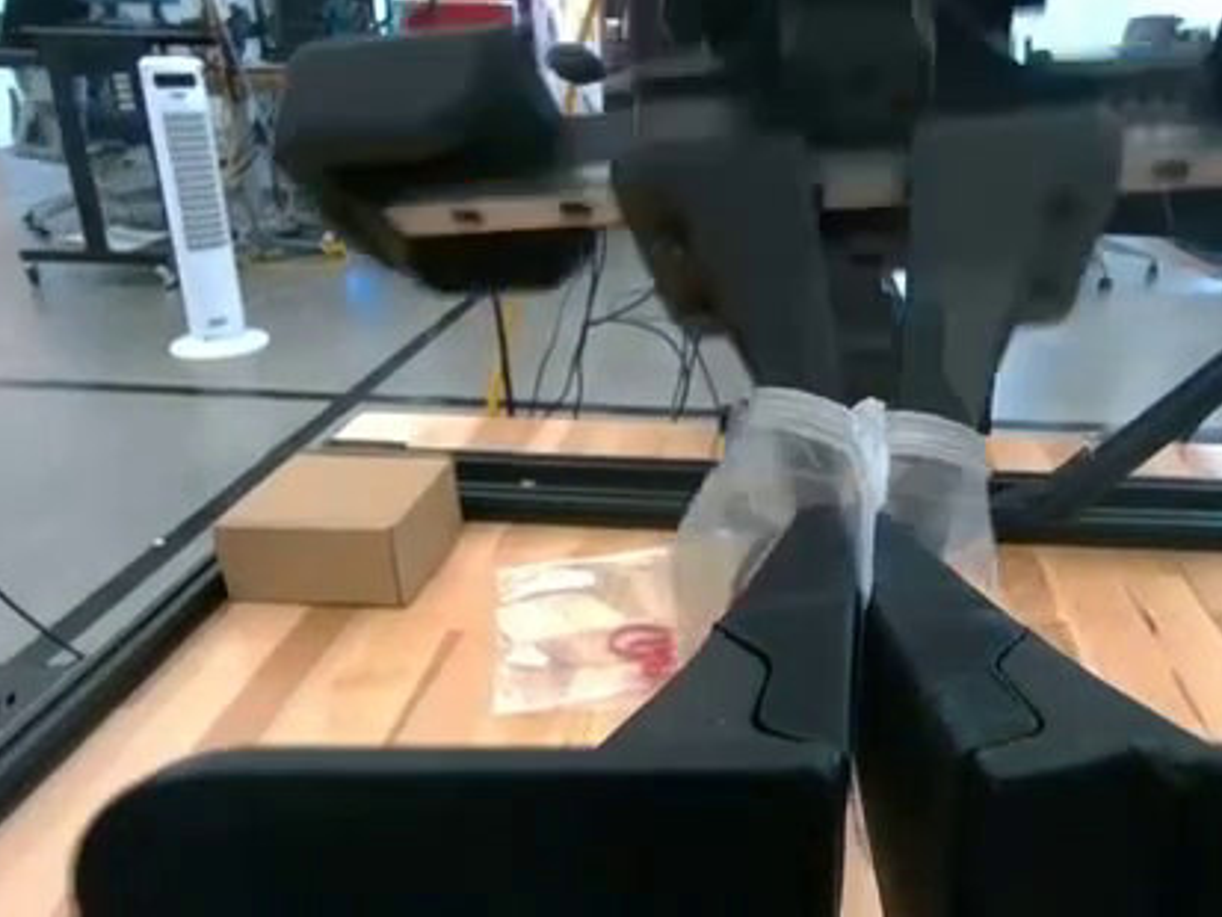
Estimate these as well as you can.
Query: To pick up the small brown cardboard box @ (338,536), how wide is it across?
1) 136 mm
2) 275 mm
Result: 1
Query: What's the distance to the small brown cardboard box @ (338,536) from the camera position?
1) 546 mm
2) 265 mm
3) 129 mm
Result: 1
